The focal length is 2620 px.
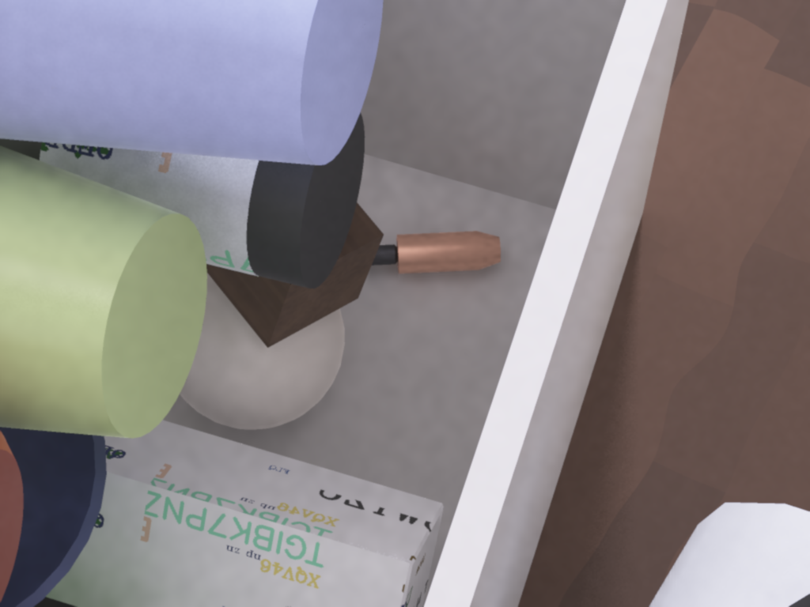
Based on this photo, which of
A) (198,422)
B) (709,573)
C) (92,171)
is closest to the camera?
(709,573)

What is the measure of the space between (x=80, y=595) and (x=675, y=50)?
231mm

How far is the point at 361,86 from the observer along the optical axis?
0.654 m

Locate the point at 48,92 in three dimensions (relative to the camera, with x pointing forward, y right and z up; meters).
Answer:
(0.624, -0.085, 0.050)

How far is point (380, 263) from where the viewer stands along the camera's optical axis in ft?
2.715

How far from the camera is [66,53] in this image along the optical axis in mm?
616

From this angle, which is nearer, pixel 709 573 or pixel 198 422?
pixel 709 573

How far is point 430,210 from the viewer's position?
0.843 m

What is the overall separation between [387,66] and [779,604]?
0.239 metres

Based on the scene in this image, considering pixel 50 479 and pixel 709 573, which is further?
pixel 50 479

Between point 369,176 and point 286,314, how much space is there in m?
0.113

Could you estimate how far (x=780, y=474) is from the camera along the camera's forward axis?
2.654 ft

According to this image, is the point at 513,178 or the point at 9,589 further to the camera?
the point at 513,178

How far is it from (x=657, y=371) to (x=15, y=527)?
0.845 feet

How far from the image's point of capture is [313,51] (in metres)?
0.611

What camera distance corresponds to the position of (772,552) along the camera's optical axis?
2.115ft

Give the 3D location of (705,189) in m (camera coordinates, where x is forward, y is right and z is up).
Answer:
(0.852, 0.098, 0.037)

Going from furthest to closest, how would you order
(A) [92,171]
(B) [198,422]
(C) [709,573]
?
(B) [198,422] → (A) [92,171] → (C) [709,573]

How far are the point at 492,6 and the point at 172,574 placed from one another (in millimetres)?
186

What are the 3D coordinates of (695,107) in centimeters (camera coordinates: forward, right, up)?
(86.5, 9.6, 6.5)

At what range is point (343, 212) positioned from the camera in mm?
721

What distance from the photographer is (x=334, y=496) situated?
0.743 metres

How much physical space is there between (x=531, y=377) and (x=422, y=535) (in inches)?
6.36
